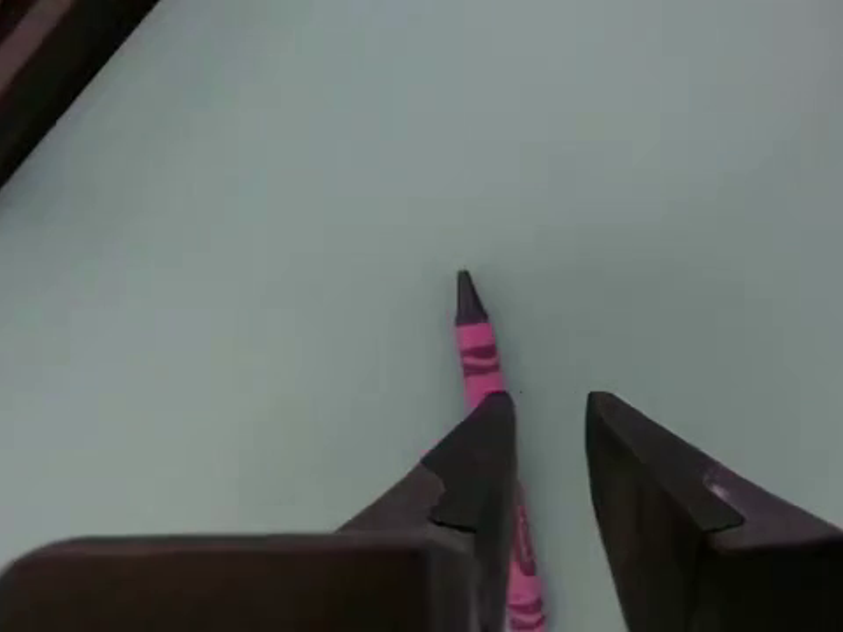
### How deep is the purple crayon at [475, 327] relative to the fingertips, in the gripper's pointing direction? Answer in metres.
0.034

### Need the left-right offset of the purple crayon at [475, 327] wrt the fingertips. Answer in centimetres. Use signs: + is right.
-1.6

